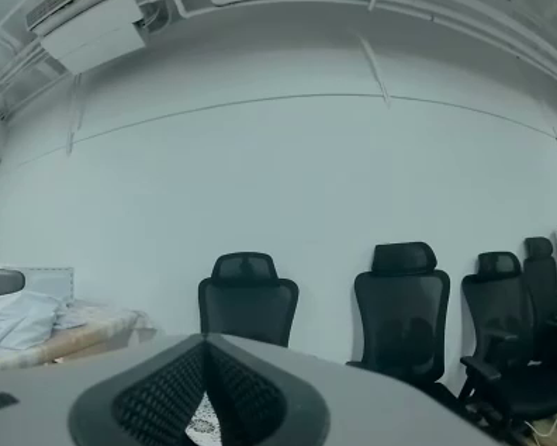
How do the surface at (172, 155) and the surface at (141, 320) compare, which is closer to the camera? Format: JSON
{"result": "surface at (141, 320)"}
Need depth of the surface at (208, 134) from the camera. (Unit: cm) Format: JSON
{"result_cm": 131}
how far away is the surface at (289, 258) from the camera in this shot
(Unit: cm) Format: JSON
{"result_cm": 119}
